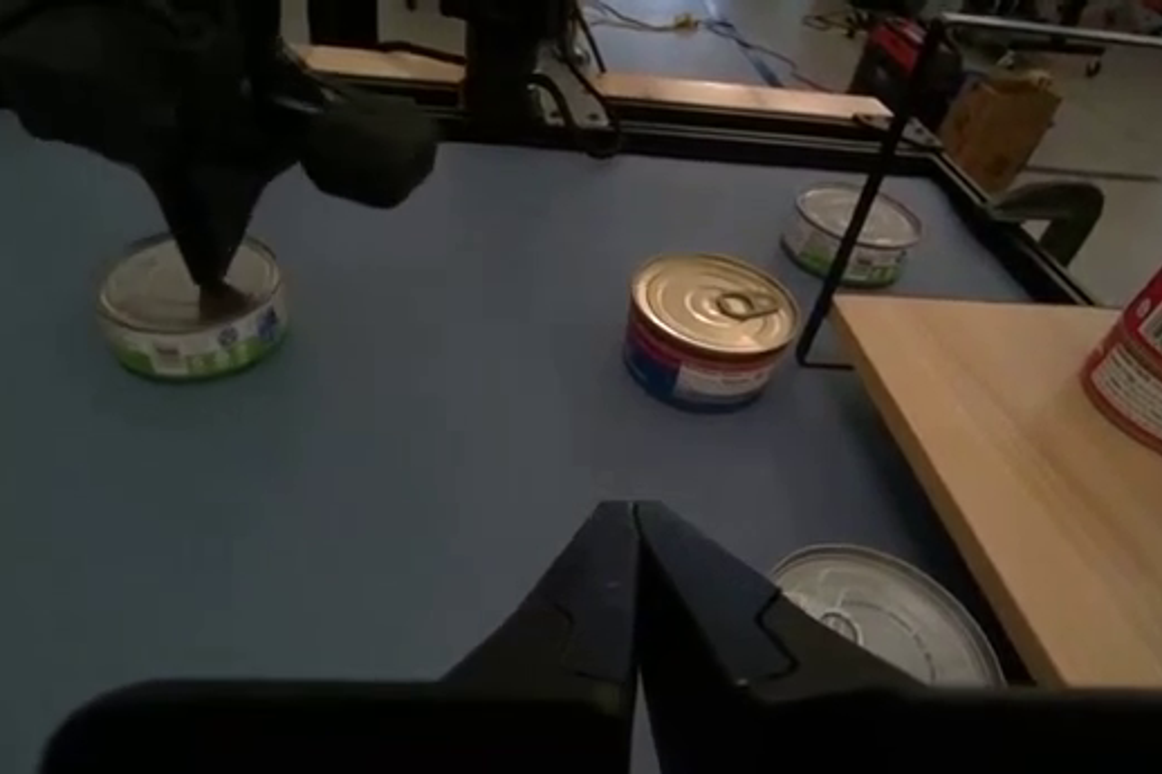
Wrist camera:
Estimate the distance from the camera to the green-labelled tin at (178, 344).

12.9in

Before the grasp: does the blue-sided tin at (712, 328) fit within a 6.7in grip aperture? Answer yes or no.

yes

